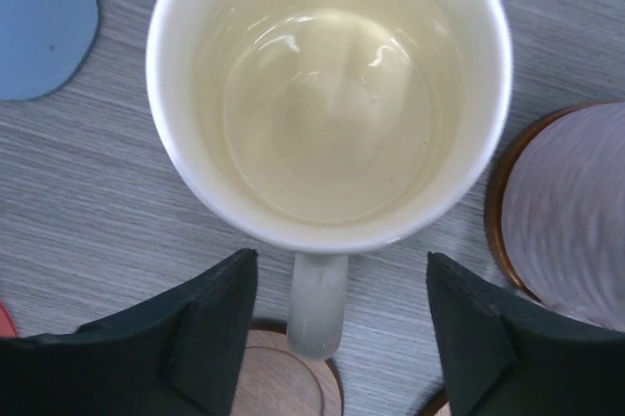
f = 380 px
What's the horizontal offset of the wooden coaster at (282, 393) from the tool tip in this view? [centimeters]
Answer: 3.1 centimeters left
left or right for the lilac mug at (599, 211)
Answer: Right
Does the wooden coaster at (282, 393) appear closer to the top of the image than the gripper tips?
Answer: No
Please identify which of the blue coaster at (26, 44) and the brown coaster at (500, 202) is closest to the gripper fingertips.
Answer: The brown coaster
